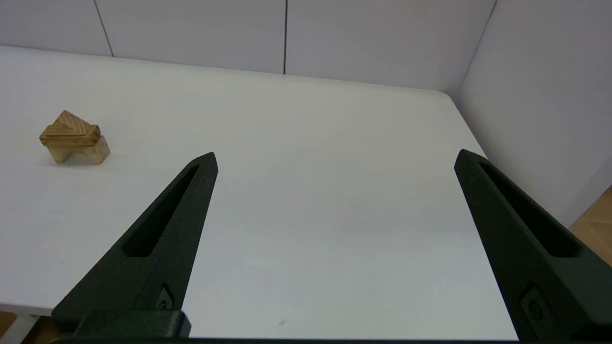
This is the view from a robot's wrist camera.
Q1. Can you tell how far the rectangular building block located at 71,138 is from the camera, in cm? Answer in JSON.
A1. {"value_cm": 37.6}

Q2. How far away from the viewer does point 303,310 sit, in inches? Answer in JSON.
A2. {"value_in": 10.5}

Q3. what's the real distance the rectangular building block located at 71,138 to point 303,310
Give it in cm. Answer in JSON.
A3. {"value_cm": 34.6}

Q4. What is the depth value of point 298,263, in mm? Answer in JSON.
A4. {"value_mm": 302}

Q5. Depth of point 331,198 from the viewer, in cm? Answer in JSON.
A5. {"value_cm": 37.9}

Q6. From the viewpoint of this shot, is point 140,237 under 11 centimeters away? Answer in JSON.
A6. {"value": true}

